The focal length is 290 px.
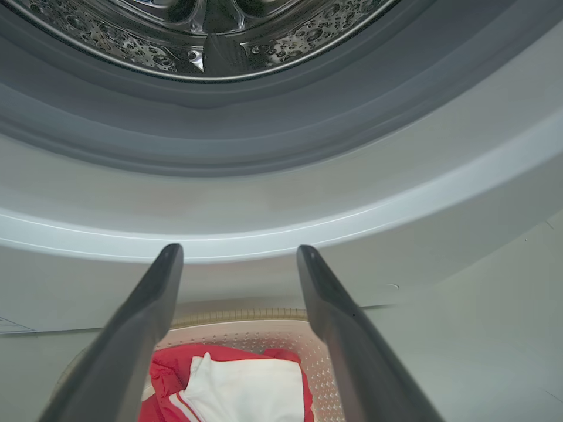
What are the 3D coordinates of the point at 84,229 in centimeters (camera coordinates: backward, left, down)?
(-17.4, 13.1, 1.2)

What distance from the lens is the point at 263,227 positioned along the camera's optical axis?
0.204 metres

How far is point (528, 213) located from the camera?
0.740 ft

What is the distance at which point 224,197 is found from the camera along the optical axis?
0.606 ft

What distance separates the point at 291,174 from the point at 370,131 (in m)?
0.050

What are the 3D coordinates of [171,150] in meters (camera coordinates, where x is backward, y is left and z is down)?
(-0.150, 0.059, -0.033)

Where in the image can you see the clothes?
(245, 383)

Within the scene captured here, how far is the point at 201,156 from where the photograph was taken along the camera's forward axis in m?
0.157

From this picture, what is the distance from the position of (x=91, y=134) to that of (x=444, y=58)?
165 millimetres

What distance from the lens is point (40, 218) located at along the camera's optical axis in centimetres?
16.4

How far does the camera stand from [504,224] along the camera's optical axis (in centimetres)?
23.4

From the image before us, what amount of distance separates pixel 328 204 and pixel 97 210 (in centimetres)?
15.2

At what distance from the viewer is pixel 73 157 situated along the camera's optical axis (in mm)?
140

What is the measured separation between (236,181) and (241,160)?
0.057 ft

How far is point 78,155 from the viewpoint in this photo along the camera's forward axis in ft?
0.457
